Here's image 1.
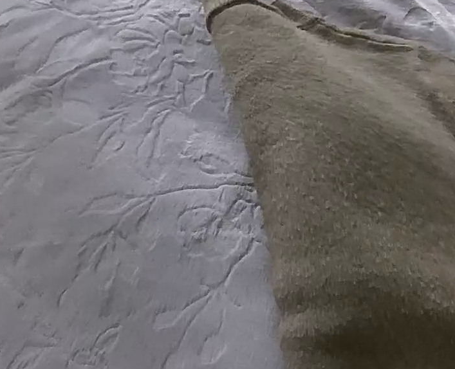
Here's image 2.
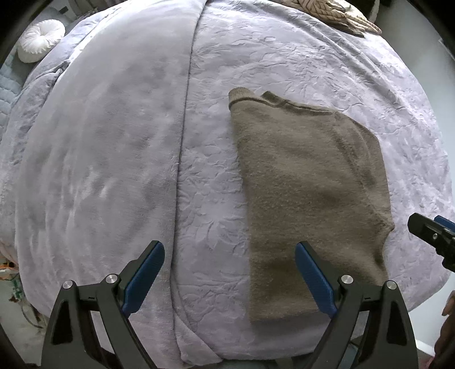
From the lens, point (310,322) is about 6.8 inches away.
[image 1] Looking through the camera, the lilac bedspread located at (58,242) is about 7.5 inches away.
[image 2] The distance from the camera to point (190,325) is 7.1 inches.
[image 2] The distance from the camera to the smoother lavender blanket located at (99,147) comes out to 8.0 inches.
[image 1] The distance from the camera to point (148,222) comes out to 7.9 inches.
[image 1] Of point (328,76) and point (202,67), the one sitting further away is point (202,67).
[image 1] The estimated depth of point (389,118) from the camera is 8.1 inches.
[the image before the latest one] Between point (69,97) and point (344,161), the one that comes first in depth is point (344,161).
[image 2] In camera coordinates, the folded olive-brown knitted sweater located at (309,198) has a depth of 6.7 inches.
